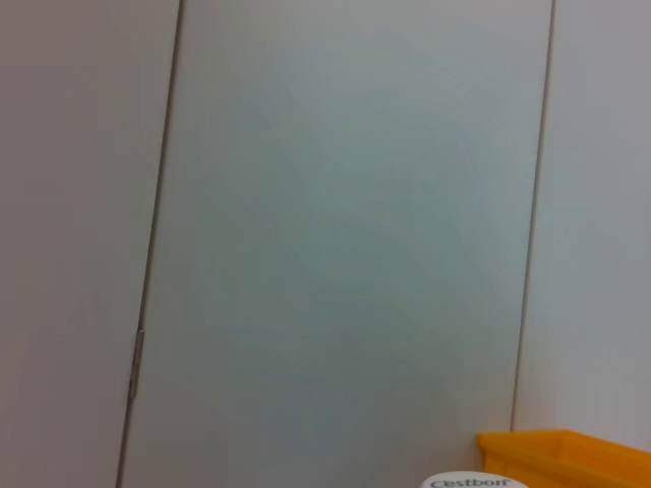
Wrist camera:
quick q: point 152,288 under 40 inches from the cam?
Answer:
Yes
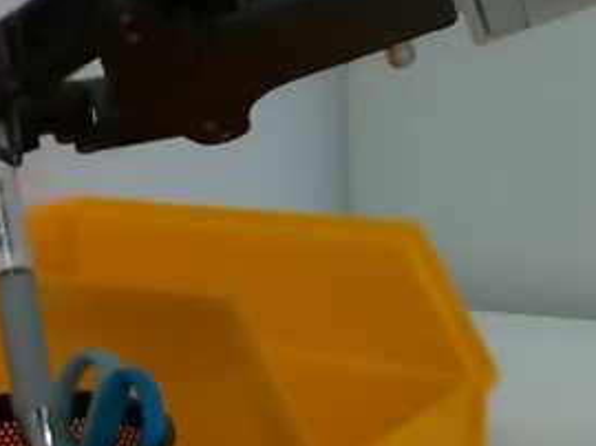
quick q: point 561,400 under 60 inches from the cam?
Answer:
Yes
